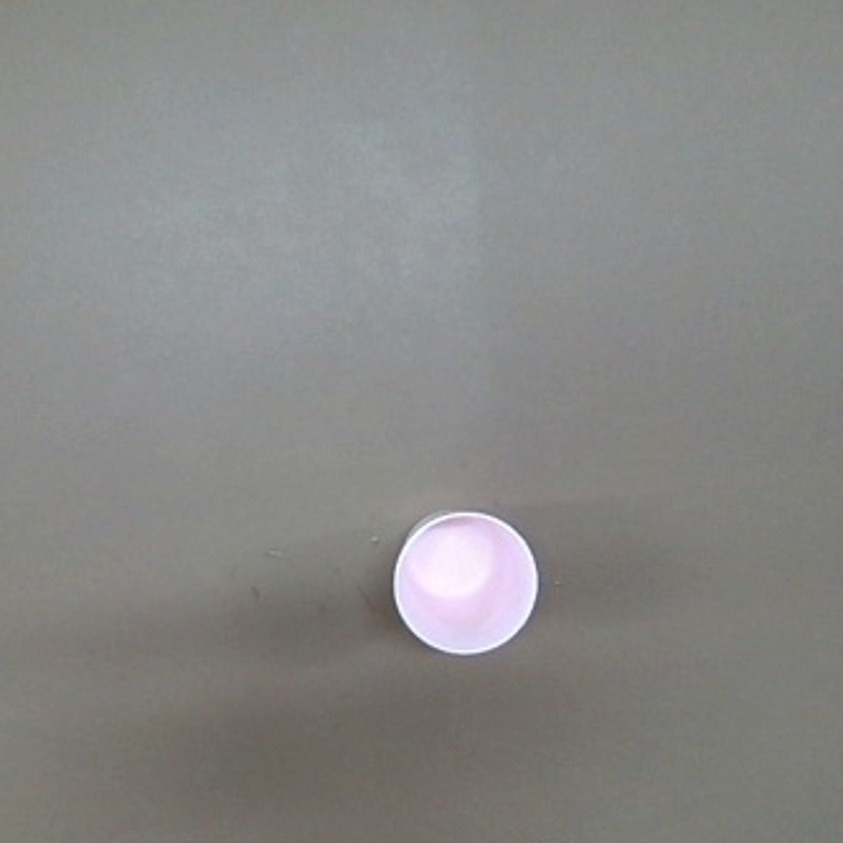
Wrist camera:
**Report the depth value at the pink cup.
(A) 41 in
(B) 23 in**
B

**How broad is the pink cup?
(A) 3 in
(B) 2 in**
A

